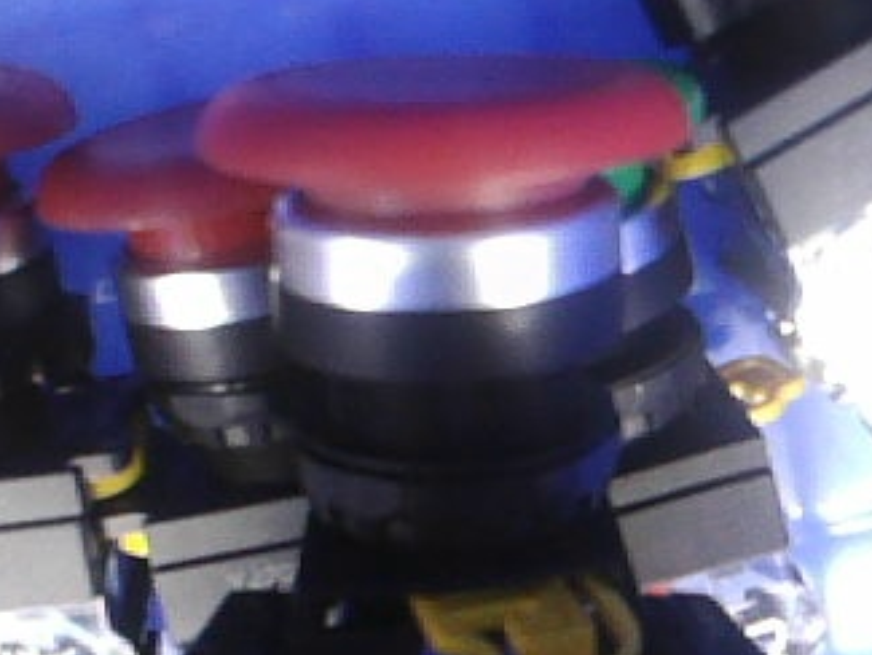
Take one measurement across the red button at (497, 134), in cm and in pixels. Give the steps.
Actual size: about 4.0 cm
Opposite edges: (199, 144), (687, 128)
Apparent size = sqrt((687 - 199)^2 + (144 - 128)^2) = 488 px
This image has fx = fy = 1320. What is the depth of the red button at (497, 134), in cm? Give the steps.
Depth = focal length * actual size / apparent size = 1320 * 4.0 / 488 = 10.8 cm
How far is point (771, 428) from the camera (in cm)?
17.1
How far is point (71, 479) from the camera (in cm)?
13.5
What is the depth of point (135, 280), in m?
0.13
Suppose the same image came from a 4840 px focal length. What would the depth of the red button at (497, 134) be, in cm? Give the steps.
Depth = focal length * actual size / apparent size = 4840 * 4.0 / 488 = 39.7 cm
